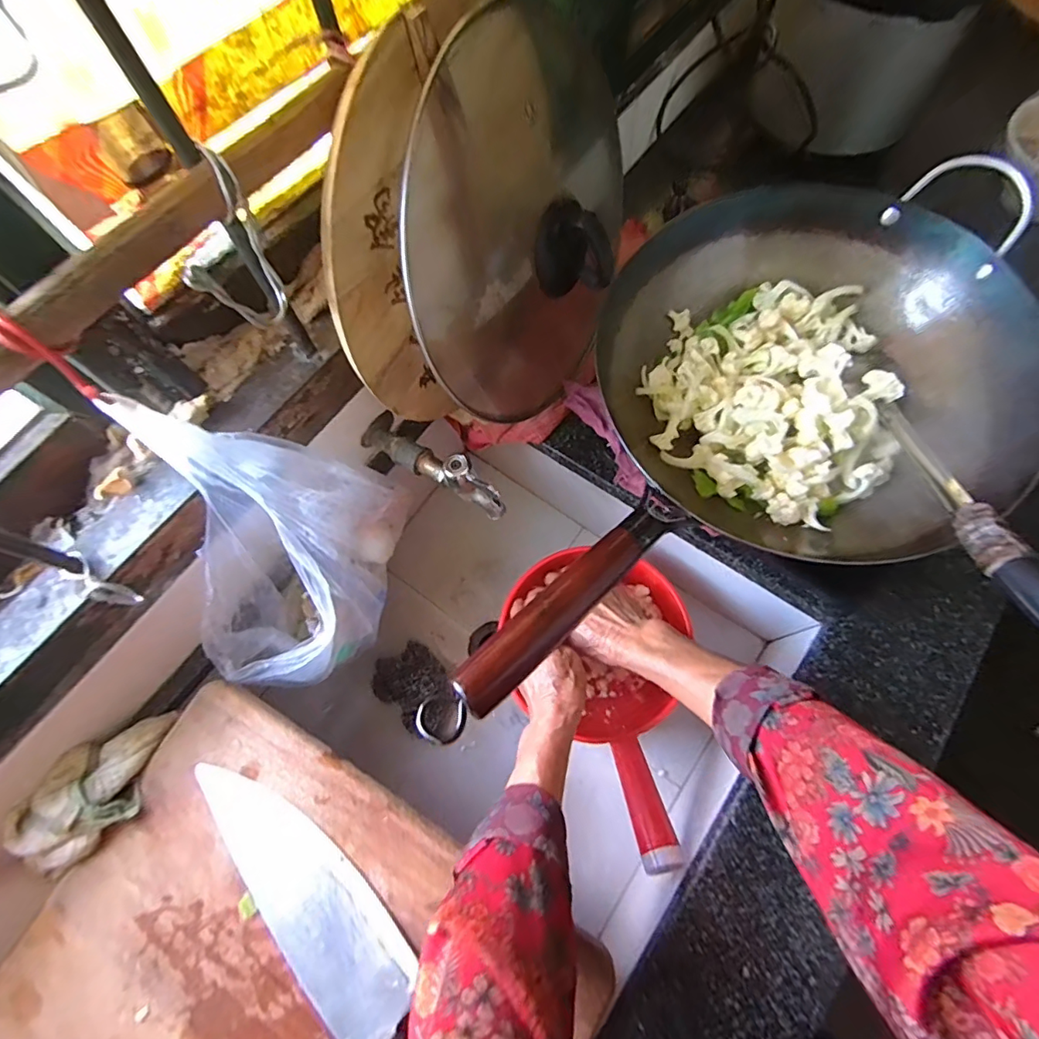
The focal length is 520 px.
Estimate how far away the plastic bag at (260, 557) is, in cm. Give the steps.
Edge pixels: (101, 411), (404, 493)
Actual size ≈ 26.0 cm
Size in pixels = √((404 - 101)² + (493 - 411)²) = 314 px
Depth = focal length · actual size / size in pixels = 520 · 26.0 / 314 = 43.1 cm
